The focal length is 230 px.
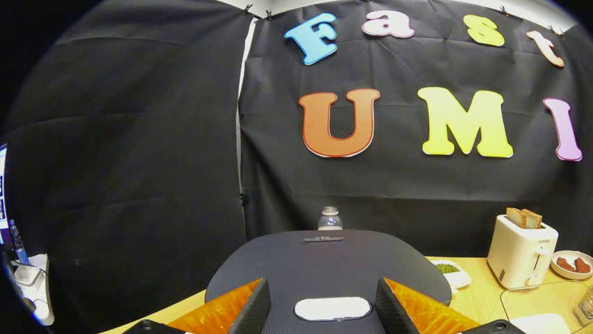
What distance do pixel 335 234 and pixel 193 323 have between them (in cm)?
22.6

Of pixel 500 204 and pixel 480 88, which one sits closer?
pixel 500 204

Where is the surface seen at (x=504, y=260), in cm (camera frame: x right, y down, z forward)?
(43.9, 20.9, 27.4)

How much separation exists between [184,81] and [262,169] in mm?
544

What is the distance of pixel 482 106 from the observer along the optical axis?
541 mm

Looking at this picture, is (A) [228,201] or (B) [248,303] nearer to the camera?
(B) [248,303]

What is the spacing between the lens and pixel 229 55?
0.890m

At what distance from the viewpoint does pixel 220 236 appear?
2.803 ft

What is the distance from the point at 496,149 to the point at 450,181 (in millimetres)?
220

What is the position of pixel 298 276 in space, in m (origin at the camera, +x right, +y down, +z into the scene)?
(-0.001, 0.102, 0.163)

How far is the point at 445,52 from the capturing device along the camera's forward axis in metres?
0.613

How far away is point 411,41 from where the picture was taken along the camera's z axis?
2.208 feet

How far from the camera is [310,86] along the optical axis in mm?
841

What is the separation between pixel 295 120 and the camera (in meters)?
0.854

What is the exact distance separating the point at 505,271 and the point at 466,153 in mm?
451

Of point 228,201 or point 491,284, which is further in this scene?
point 228,201

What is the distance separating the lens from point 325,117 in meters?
0.797

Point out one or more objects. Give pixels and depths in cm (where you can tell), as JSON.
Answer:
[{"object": "wire chopstick holder", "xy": [592, 299]}, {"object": "flat white box", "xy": [539, 327]}, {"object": "bottle", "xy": [328, 218], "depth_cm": 49.8}, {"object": "white toaster", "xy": [521, 251]}, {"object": "dark rice cooker", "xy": [334, 273], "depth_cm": 16.6}]
